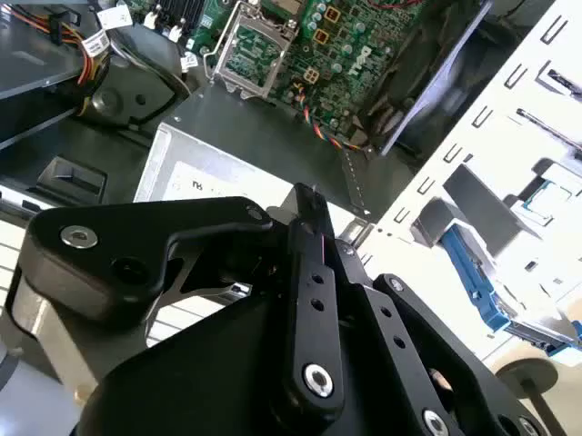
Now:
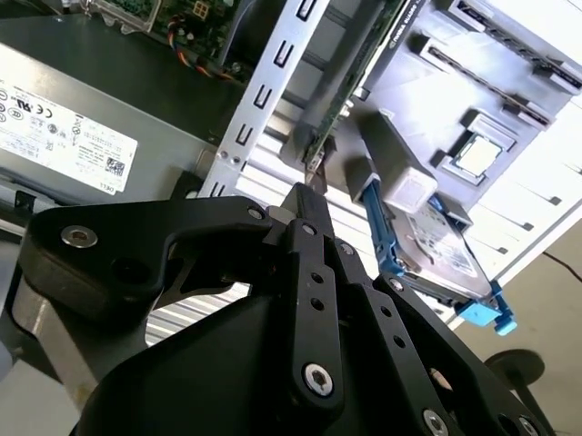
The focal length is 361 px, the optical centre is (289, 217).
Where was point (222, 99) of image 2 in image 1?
[336, 160]
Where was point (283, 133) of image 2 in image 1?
hidden
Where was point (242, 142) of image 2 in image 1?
[398, 221]
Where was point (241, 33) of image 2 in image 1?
[406, 129]
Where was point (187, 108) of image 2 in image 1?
[325, 178]
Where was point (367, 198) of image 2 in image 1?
[448, 241]
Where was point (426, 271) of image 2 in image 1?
[521, 317]
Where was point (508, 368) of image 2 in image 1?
[523, 377]
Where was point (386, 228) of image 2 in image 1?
[478, 274]
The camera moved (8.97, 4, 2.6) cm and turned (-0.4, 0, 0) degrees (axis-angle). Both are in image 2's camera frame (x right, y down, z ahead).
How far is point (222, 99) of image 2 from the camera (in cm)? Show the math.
Match in image 1: (336, 160)
Lens distortion: small
Without the rotation = (336, 160) rotated by (0.4, 0, 0) degrees = (336, 157)
Parallax in x = 336 - 222 = 114 px
Pixels from centre = 336 - 289 = 47 px
Depth = (focal length * move right - pixels from centre * move ahead) / parallax = (361 * 8.97 - 47 * 2.6) / 114 = (3238.17 - 122.2) / 114 = 3115.97 / 114 = 27.3 cm
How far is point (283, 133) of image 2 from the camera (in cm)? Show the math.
Match in image 1: hidden, so can't triangulate
Estimated depth ≈ 36.2 cm
